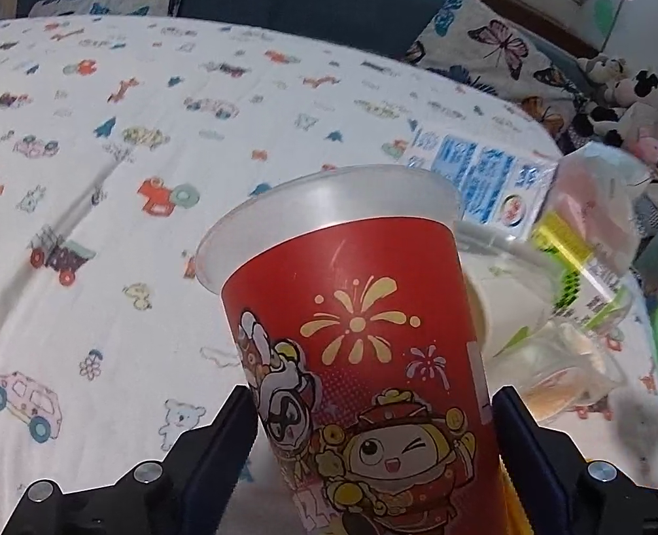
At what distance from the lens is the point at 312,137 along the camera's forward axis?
13.70 inches

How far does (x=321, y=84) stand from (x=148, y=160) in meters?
0.230

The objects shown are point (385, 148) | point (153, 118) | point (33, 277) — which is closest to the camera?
point (33, 277)

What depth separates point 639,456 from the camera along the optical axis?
0.700ft

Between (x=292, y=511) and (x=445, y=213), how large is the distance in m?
0.145

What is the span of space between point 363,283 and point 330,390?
2.4 cm

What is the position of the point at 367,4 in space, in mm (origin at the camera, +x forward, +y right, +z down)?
(1058, 96, -821)

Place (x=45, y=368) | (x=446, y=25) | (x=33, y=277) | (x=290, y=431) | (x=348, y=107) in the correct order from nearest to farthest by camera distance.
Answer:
1. (x=290, y=431)
2. (x=45, y=368)
3. (x=33, y=277)
4. (x=348, y=107)
5. (x=446, y=25)

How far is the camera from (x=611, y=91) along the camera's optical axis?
107.6cm

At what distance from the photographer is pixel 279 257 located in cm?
9.1

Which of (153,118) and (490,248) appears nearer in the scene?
(490,248)

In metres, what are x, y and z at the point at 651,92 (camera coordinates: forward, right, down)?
(0.930, 1.050, -0.613)

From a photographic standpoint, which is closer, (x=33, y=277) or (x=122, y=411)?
(x=122, y=411)

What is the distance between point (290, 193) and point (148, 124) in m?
0.284

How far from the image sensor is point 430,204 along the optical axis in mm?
97

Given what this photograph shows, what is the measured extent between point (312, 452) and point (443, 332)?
0.041 m

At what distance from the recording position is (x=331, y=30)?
1114 mm

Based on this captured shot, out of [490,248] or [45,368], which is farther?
[490,248]

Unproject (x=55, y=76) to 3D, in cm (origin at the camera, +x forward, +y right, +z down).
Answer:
(33.4, -30.8, -21.2)

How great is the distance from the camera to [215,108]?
1.125ft

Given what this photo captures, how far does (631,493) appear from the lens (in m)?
0.053

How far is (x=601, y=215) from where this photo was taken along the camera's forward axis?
0.793 feet

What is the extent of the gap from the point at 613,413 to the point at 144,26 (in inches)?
27.04
